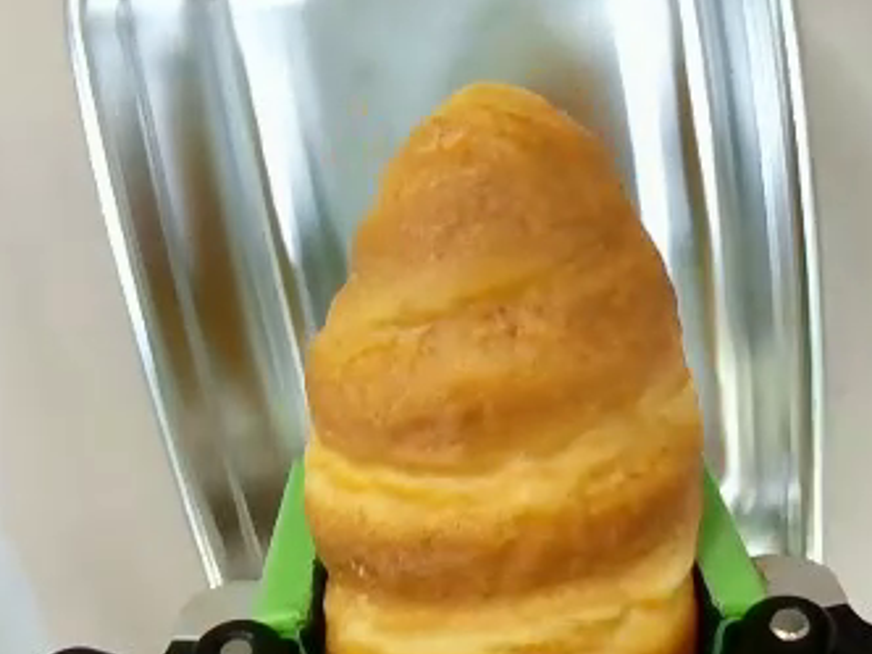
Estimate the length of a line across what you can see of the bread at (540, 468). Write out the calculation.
Physical size ≈ 4.8 cm
Opposite edges: (305, 468), (697, 468)
Apparent size = 697 − 305 = 392 px
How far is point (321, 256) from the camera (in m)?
0.23
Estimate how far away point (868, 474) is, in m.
0.22
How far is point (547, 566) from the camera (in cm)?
10.3
